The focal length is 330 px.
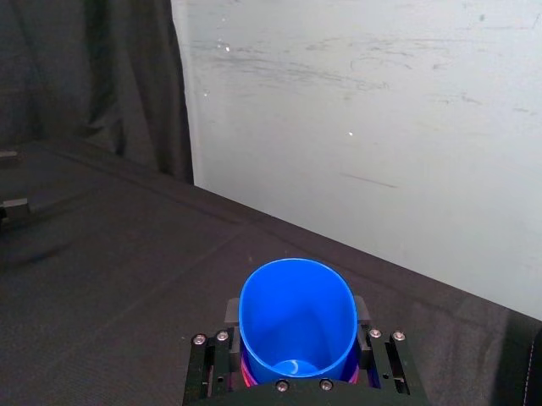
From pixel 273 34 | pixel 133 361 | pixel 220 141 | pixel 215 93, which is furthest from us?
pixel 220 141

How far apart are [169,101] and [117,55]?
149mm

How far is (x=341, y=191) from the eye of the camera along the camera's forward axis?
720mm

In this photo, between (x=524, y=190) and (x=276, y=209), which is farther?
(x=276, y=209)

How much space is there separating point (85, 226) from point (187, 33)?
22.37 inches

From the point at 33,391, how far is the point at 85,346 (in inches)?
1.70

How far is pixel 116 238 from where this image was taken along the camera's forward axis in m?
0.417

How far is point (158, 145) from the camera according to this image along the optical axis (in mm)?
876

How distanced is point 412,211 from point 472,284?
0.179 m

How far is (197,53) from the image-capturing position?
2.621 feet

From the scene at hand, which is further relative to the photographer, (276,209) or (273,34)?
(276,209)

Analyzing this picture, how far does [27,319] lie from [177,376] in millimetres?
161

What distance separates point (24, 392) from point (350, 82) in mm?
617

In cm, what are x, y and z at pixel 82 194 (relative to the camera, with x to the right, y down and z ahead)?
(-29.7, -2.1, 51.3)

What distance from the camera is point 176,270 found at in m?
0.368

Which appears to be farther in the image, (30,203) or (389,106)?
(389,106)

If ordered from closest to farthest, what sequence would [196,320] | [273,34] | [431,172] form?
[196,320]
[431,172]
[273,34]

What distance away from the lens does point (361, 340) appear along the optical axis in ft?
0.506

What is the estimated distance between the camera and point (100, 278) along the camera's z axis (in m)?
0.354

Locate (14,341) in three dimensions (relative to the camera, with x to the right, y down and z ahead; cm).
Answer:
(-22.2, 11.4, 28.3)

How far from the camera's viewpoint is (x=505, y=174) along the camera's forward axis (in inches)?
20.85

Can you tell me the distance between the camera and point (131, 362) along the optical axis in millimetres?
269

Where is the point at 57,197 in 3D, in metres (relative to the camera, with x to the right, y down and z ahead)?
(-0.332, -0.017, 0.506)
